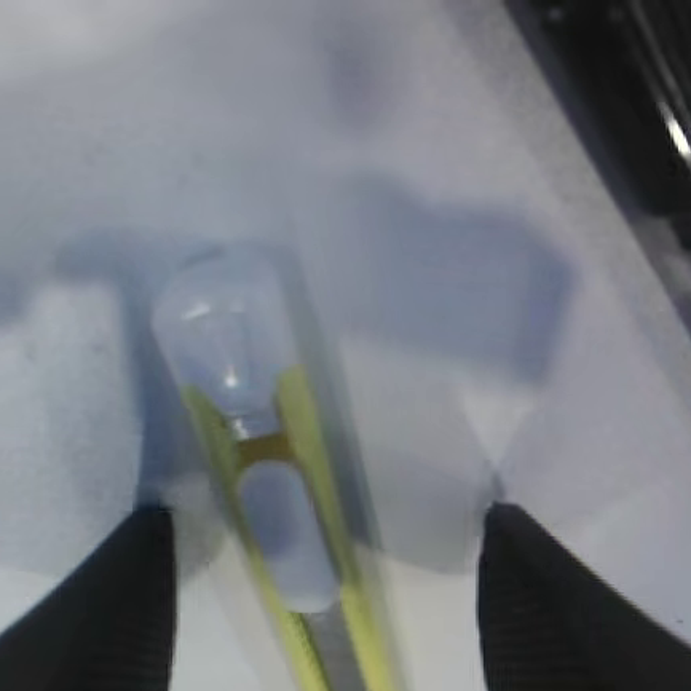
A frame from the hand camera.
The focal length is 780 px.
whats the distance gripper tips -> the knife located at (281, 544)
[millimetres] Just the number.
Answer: 15
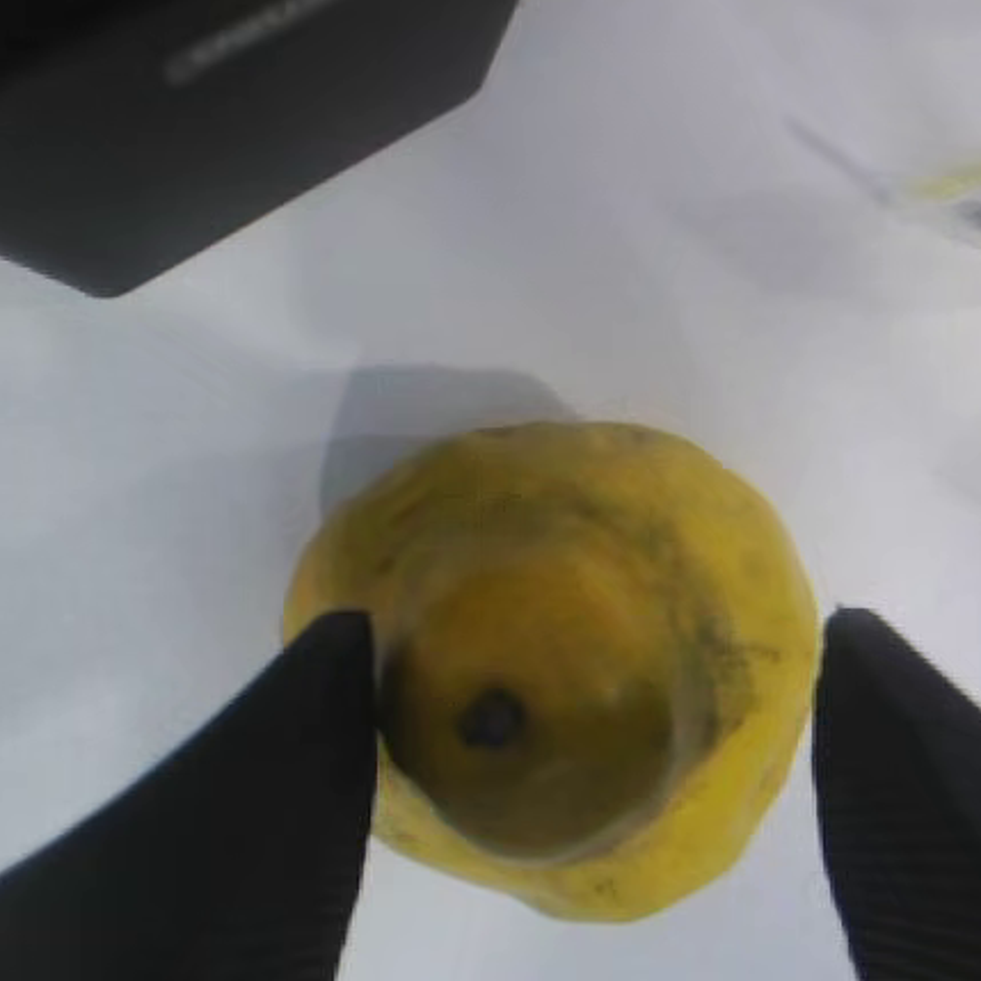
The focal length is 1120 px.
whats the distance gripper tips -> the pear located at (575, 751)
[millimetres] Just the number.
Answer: 17
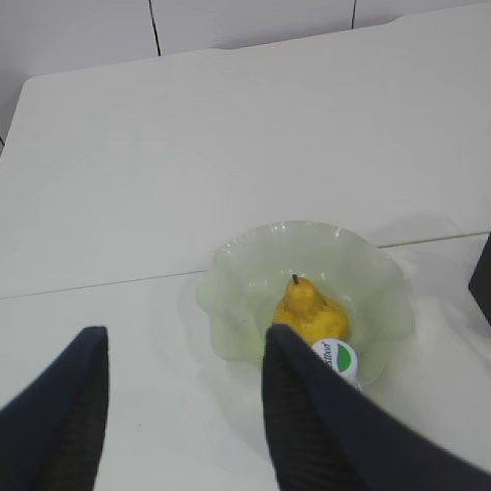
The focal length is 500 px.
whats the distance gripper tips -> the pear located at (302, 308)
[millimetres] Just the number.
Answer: 395
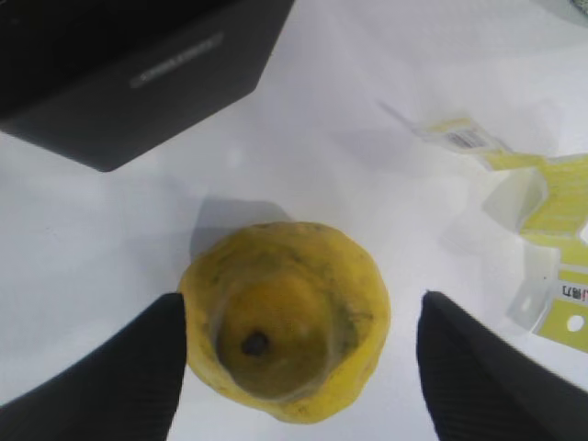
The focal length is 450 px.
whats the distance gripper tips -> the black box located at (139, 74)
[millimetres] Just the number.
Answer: 73
